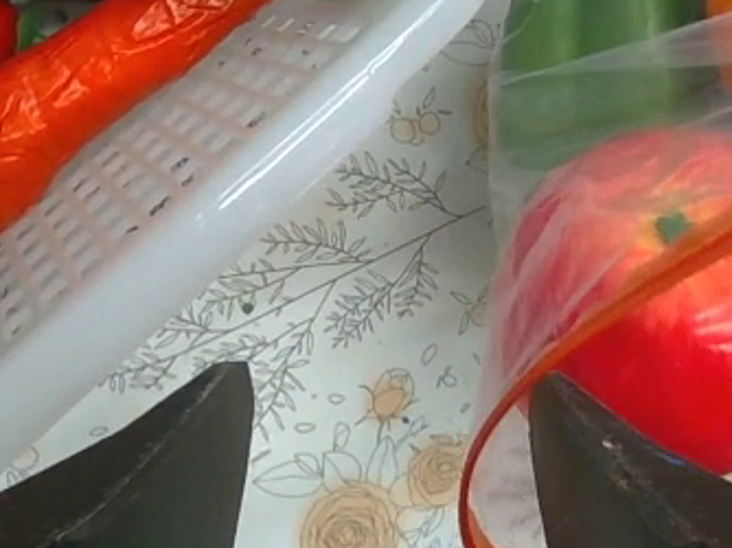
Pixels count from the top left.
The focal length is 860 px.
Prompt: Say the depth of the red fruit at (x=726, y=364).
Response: 6.5 inches.

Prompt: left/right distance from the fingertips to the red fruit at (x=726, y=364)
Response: 2.6 inches to the right.

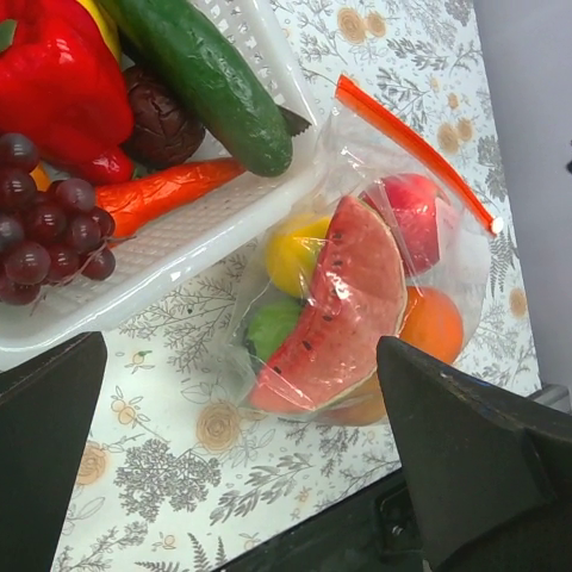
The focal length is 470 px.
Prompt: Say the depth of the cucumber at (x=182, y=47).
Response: 10.8 inches.

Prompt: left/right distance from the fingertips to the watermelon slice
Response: 2.8 inches to the right.

